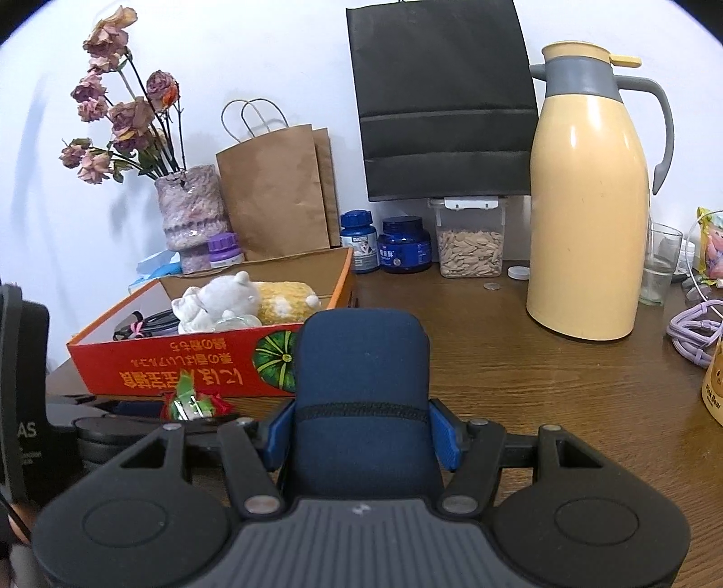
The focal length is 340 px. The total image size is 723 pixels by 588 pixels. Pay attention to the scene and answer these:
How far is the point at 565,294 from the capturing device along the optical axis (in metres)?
0.294

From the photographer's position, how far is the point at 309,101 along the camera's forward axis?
0.502 m

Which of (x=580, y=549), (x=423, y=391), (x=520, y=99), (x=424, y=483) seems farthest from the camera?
(x=520, y=99)

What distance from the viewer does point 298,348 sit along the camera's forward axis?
0.484 feet

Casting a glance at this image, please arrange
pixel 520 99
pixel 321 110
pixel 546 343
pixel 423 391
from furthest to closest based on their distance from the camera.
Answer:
1. pixel 321 110
2. pixel 520 99
3. pixel 546 343
4. pixel 423 391

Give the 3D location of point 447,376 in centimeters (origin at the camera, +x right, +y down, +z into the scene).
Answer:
(7.3, 4.4, 28.4)

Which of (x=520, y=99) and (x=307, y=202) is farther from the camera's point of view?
(x=307, y=202)

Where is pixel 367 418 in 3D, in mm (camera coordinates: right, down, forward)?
(2, 33, 119)

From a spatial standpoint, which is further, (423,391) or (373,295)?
(373,295)

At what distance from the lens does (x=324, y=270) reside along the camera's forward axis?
0.461 meters

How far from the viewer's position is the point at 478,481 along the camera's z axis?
0.064 m

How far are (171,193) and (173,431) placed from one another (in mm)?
576

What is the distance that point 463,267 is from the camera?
0.484 metres

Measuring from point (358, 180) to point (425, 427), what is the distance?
52.9 cm

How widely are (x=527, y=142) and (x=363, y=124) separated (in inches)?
9.02

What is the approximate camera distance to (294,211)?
1.720 ft

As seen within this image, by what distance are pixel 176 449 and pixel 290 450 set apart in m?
0.053

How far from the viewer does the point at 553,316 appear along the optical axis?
1.030 feet

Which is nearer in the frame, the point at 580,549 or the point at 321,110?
the point at 580,549

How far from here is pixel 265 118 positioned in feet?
1.732

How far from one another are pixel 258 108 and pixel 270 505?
669 mm

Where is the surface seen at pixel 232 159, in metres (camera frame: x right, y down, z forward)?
(-0.236, -0.302, 0.523)

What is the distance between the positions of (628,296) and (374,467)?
32.3cm
